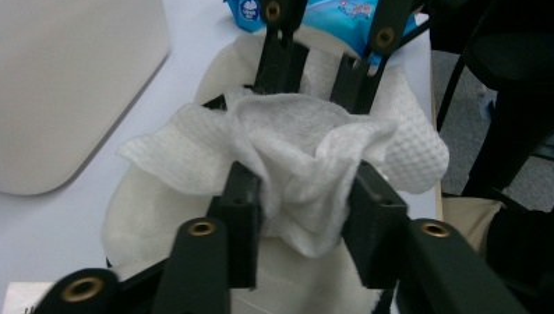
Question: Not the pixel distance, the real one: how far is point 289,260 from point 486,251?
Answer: 341 mm

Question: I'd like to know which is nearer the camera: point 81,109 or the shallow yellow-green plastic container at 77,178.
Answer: can't see any shallow yellow-green plastic container

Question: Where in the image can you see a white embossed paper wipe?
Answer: 304,151

